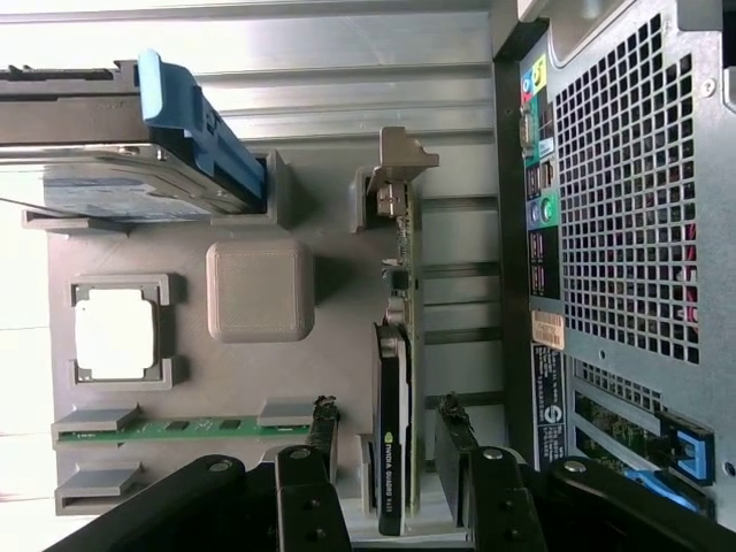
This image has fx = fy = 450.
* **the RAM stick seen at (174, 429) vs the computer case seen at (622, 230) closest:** computer case
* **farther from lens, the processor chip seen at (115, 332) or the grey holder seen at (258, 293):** processor chip
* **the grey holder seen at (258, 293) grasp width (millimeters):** 30
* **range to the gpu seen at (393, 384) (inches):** 8
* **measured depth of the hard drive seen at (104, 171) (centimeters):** 13
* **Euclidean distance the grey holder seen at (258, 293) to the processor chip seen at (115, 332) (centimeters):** 16
